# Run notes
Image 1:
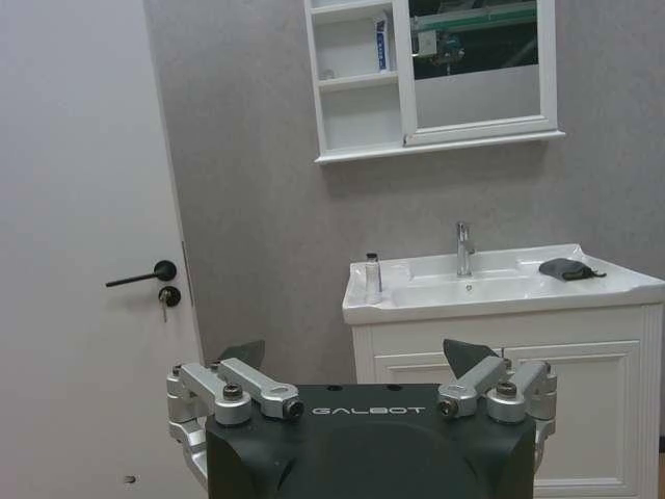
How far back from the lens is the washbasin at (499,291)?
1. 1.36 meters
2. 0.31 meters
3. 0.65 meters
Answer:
1
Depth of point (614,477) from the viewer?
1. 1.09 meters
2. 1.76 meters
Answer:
1
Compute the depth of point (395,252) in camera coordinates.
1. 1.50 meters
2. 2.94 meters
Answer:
1
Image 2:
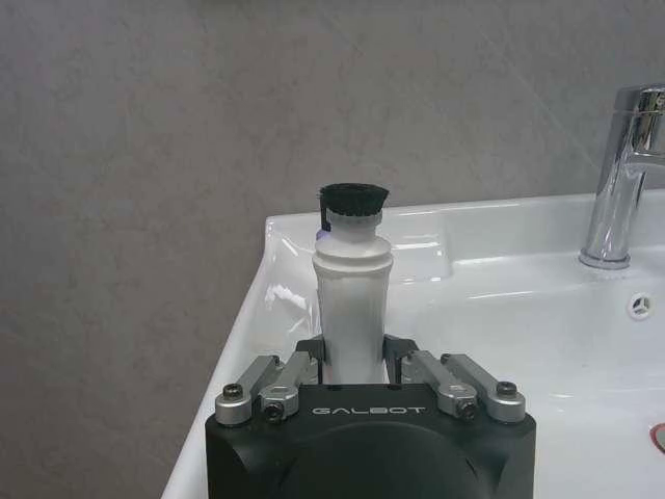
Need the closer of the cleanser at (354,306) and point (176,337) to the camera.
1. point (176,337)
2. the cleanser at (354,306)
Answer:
2
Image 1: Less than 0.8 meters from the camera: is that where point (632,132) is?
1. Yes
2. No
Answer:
2
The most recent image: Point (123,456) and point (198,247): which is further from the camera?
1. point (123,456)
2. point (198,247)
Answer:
1
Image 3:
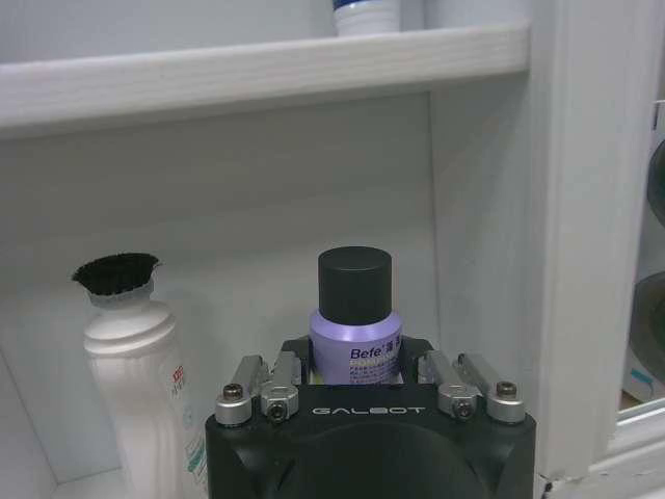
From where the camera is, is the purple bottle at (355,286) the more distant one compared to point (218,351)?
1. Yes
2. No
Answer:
2
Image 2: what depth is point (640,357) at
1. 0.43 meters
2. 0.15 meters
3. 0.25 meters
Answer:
1
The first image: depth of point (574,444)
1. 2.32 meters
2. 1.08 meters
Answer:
2
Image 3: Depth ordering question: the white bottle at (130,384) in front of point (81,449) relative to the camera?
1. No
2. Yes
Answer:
2
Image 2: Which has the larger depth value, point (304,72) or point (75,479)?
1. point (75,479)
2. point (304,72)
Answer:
1
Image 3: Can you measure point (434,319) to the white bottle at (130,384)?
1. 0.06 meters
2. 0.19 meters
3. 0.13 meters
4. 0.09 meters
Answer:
2
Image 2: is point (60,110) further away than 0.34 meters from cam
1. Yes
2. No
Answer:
1
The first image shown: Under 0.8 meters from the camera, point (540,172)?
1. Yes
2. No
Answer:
2
